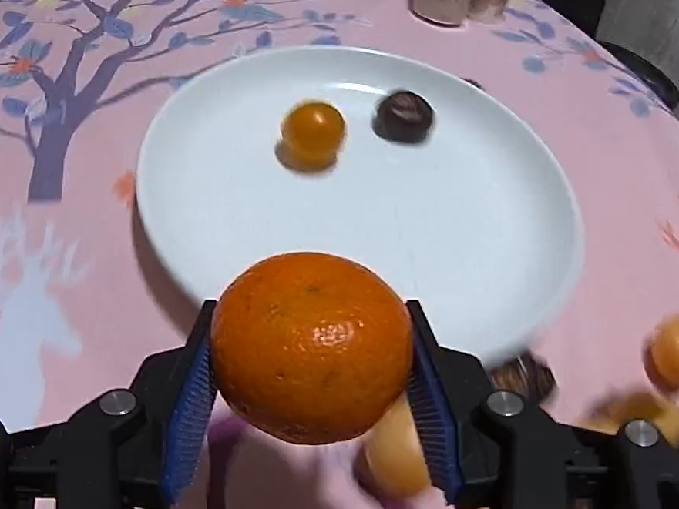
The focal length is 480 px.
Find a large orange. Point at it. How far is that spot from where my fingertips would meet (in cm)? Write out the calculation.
Where the fingertips would meet: at (308, 320), depth ≈ 13.1 cm
Large orange: at (310, 337), depth ≈ 9.0 cm
Ahead = object depth - fingertip depth = 9.0 - 13.1 = -4.1 cm
Right of the fingertips ≈ 0.0 cm
Down from the fingertips ≈ -0.7 cm
Straight-line distance = √(ahead² + right² + down²) = √((-4.1)² + 0.0² + (-0.7)²) = 4.2 cm
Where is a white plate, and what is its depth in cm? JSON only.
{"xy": [468, 222], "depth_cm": 27.7}
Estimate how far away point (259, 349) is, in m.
0.089
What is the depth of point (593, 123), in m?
0.393
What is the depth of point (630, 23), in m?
1.398
